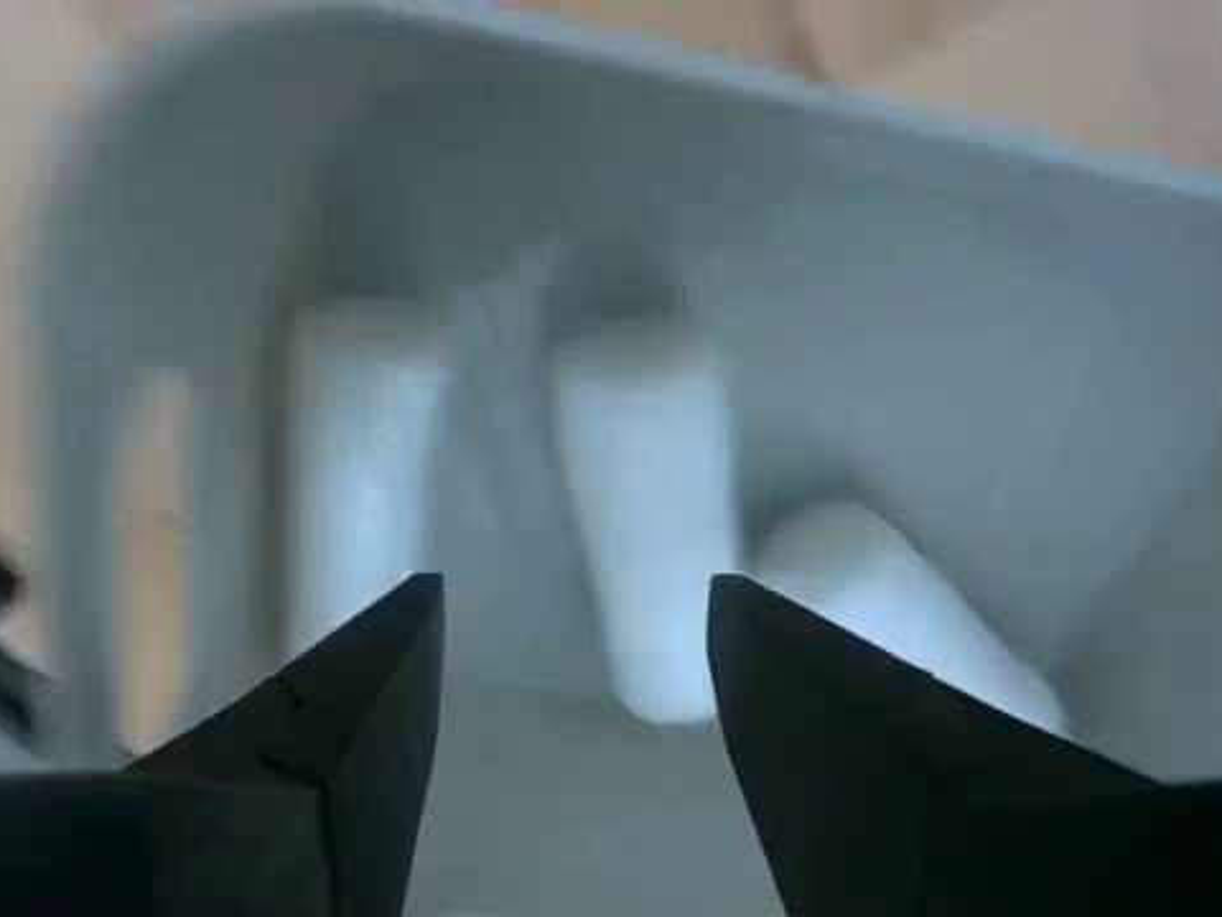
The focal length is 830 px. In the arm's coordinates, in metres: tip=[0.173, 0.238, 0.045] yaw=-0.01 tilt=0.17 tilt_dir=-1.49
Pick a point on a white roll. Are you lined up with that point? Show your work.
White roll: pixel (640, 403)
Spot straight below the gripper: (564, 426)
Gap right in the picture ~ 0.013 m
Gap up in the picture ~ 0.006 m
Picture right, in the arm's axes = (cos(yaw), sin(yaw)) = (cos(-0.01), sin(-0.01)) = (1.000, -0.010)
Picture up, in the arm's axes = (-sin(yaw), cos(yaw)) = (0.010, 1.000)
Move = gap right * picture right + gap up * picture up = 0.013 * (1.000, -0.010) + 0.006 * (0.010, 1.000) = (0.013, 0.006) m
Goal = tip + move = (0.173, 0.238) + (0.013, 0.006) = (0.186, 0.244) m
Length of the move = sqrt(0.013**2 + 0.006**2) = 0.014 m
Lined up (within 0.02 m)? 0.014 < 0.02, so yes
